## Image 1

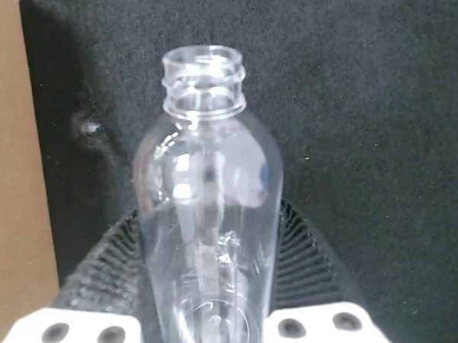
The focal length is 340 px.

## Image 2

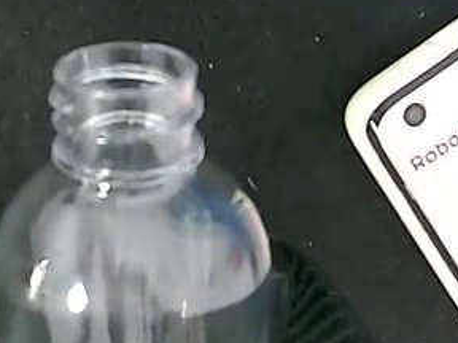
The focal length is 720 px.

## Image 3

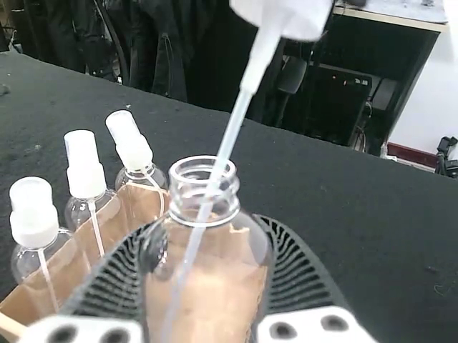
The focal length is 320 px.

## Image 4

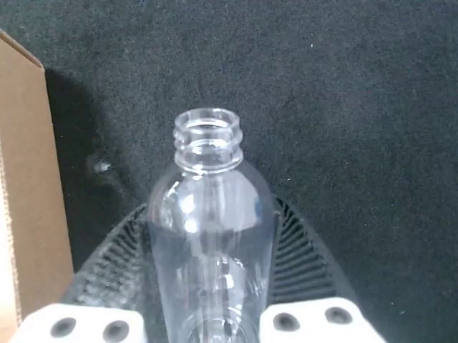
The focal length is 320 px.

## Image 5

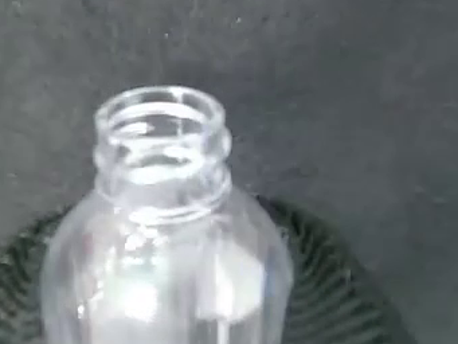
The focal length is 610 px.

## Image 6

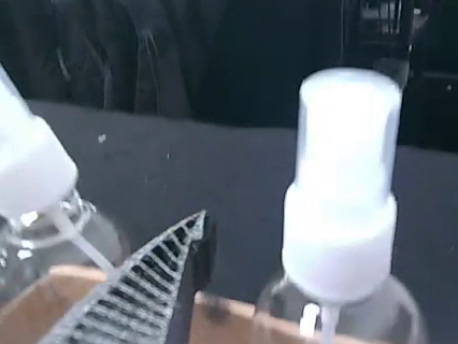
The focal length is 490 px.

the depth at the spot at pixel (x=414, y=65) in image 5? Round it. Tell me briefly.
Looks like 15 centimetres.

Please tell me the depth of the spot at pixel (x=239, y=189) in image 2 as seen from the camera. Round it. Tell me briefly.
Somewhere near 16 centimetres.

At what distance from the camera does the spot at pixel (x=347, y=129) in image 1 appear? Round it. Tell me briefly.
16 centimetres or so.

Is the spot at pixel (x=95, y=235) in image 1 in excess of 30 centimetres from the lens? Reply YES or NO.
NO

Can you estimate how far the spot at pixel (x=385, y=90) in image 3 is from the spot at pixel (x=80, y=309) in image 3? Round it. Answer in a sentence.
My estimate is 175 centimetres.

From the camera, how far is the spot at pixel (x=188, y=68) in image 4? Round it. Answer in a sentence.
The spot at pixel (x=188, y=68) in image 4 sits about 19 centimetres away.

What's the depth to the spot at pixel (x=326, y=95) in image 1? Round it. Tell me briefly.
16 centimetres, roughly.

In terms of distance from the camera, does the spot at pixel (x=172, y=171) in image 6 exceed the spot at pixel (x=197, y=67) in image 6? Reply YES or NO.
NO

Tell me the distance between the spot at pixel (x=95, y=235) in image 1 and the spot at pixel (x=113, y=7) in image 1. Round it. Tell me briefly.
Straight line: 11 centimetres.

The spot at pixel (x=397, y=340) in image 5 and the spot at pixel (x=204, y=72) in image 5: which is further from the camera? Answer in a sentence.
That's the spot at pixel (x=204, y=72) in image 5.

